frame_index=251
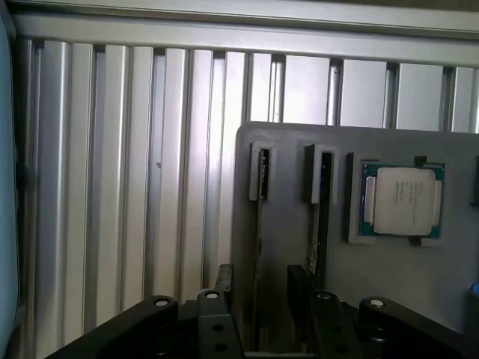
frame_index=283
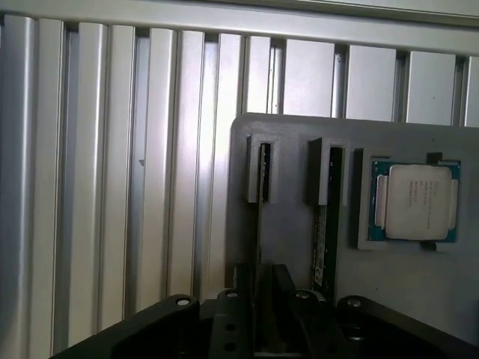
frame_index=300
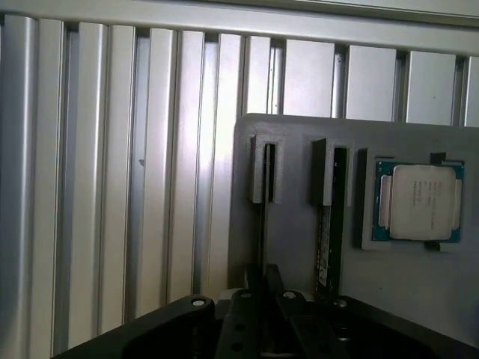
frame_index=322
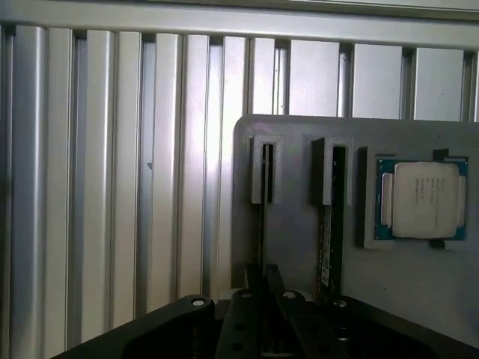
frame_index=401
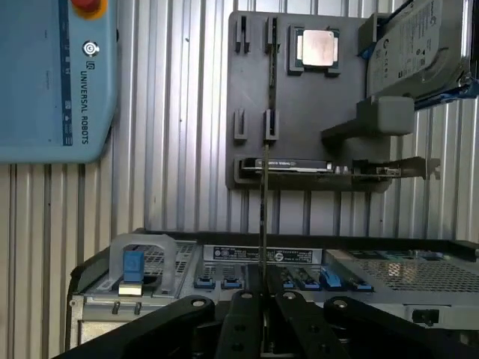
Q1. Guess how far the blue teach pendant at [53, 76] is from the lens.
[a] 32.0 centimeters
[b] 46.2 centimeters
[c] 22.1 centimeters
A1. a

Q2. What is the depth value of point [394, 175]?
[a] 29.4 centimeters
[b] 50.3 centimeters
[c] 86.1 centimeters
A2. a

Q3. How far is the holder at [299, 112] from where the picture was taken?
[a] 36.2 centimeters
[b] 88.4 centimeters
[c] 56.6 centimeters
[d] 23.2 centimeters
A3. a

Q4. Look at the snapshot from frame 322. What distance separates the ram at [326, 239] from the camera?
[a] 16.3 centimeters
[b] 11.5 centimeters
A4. a

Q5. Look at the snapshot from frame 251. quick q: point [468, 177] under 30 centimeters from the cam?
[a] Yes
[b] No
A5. a

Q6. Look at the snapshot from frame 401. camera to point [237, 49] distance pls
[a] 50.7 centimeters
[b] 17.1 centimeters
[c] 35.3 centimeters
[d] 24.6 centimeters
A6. c

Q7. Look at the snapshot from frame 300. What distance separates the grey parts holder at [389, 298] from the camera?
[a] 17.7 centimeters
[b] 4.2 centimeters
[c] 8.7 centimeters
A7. a

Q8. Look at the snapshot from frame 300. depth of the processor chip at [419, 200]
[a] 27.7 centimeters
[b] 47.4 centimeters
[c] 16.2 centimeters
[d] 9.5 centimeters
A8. c

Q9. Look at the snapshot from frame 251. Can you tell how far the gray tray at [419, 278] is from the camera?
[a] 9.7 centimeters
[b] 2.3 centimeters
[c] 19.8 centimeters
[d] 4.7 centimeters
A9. c

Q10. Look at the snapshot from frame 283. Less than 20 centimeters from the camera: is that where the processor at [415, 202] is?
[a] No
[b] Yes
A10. b

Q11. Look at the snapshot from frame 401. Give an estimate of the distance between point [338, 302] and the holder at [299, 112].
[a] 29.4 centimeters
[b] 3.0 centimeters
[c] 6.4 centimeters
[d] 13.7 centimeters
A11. a

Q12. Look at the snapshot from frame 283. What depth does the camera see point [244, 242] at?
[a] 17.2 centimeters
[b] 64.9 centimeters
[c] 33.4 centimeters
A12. a

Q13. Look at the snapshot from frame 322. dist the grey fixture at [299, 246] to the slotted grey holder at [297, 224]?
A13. 1.3 centimeters

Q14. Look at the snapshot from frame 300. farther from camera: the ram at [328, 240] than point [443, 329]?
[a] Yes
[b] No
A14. b

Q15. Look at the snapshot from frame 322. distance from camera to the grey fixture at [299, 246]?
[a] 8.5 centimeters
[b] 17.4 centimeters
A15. b

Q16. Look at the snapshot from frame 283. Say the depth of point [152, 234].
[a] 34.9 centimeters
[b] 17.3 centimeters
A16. b

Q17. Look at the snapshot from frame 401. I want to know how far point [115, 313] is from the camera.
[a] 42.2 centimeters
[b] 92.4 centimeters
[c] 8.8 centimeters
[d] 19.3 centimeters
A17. d

